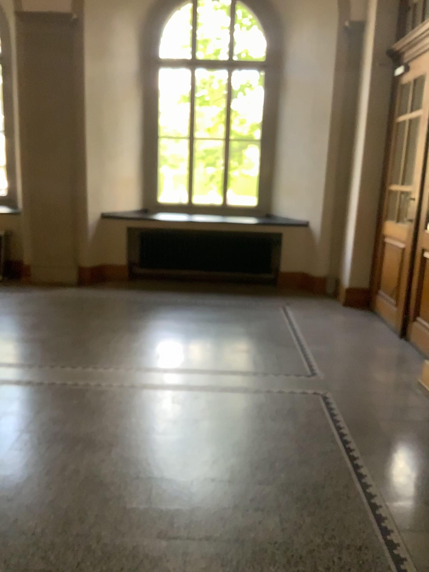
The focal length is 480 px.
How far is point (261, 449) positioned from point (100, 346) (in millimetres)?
1962

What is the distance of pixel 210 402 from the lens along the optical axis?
320cm

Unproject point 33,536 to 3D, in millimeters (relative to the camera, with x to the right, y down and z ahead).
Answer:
(-735, 1046, 1974)

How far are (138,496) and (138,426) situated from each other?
640mm

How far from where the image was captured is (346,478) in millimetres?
2418

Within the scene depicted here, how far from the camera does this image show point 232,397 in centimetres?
327

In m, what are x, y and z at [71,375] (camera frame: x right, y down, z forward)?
(-1.04, 0.70, 3.55)

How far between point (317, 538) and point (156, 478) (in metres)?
0.80

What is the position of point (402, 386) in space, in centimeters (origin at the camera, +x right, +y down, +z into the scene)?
(139, 79, 356)

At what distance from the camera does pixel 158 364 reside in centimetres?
381

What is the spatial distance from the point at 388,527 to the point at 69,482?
4.82ft

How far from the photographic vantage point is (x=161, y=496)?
2242 mm

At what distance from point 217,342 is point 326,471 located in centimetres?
199

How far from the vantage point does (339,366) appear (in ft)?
12.7

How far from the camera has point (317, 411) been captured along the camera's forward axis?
3.12 meters

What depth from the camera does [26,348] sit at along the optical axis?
4.06 meters

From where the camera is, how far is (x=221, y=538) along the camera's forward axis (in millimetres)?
1998
